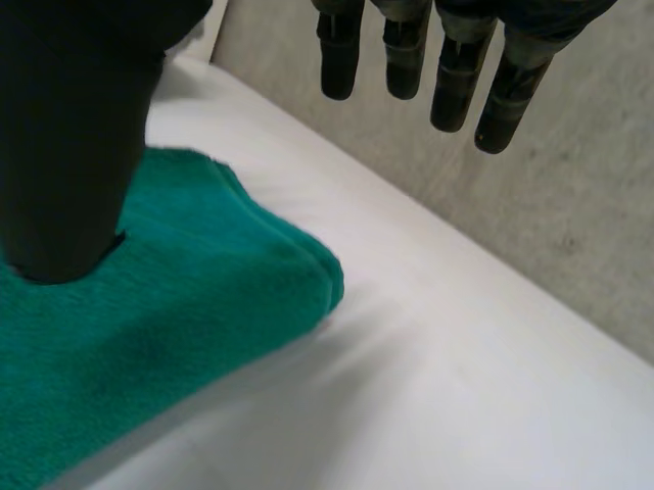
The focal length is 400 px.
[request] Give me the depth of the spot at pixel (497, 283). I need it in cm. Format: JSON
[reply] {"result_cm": 50.7}
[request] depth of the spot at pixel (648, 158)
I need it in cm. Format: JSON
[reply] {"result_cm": 49.4}
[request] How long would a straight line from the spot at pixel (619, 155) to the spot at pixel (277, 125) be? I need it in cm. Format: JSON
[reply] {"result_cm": 49.8}
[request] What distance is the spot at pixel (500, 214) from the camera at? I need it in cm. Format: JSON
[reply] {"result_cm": 60.2}
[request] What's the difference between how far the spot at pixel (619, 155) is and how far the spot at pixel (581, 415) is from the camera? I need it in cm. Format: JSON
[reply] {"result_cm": 18.2}
